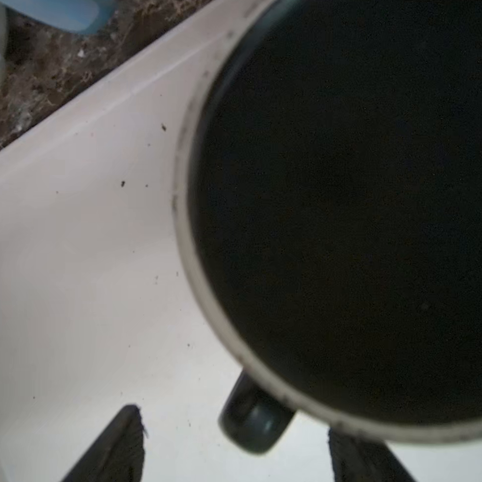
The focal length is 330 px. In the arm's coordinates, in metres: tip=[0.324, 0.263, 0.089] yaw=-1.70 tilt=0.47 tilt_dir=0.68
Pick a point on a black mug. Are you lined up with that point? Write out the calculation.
Black mug: pixel (443, 188)
Spot straight below the gripper: (234, 419)
Offset right in the picture: about 0.043 m
Offset up in the picture: about 0.062 m
Picture right, in the arm's axes = (cos(yaw), sin(yaw)) = (cos(-1.70), sin(-1.70)) = (-0.129, -0.992)
Picture up, in the arm's axes = (-sin(yaw), cos(yaw)) = (0.992, -0.129)
Move = offset right * picture right + offset up * picture up = 0.043 * (-0.129, -0.992) + 0.062 * (0.992, -0.129) = (0.056, -0.051) m
Target = tip + move = (0.324, 0.263) + (0.056, -0.051) = (0.380, 0.212) m
Length of the move = sqrt(0.056^2 + (-0.051)^2) = 0.076 m
Lined up (within 0.02 m)? 0.076 >= 0.02, so no
